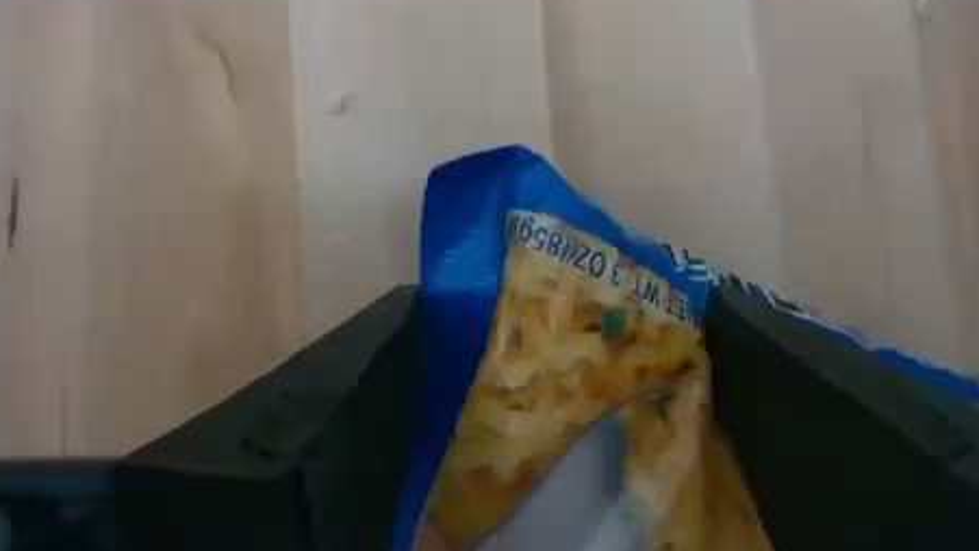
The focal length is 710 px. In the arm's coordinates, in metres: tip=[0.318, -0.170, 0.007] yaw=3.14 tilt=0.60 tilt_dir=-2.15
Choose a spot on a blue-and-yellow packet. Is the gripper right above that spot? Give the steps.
Blue-and-yellow packet: pixel (561, 382)
Spot straight below the gripper: (568, 316)
Gap right in the picture ≈ -0.008 m
Gap up in the picture ≈ -0.009 m
Picture right, in the arm's axes = (cos(yaw), sin(yaw)) = (cos(3.14), sin(3.14)) = (-1.000, 0.002)
Picture up, in the arm's axes = (-sin(yaw), cos(yaw)) = (-0.002, -1.000)
Move = gap right × picture right + gap up × picture up = -0.008 × (-1.000, 0.002) + (-0.009) × (-0.002, -1.000) = (0.008, 0.009) m
New position = tip + move = (0.318, -0.170) + (0.008, 0.009) = (0.326, -0.161) m
Length of the move = √(0.008² + 0.009²) = 0.012 m
Lined up (within 0.02 m)? 0.012 < 0.02, so yes
